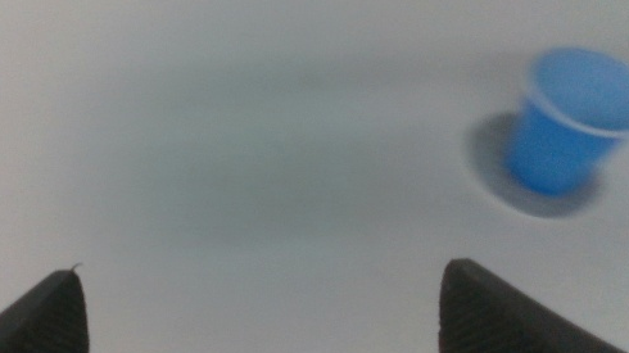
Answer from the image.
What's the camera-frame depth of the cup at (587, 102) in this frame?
362 millimeters.
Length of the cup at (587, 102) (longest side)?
92 millimeters.
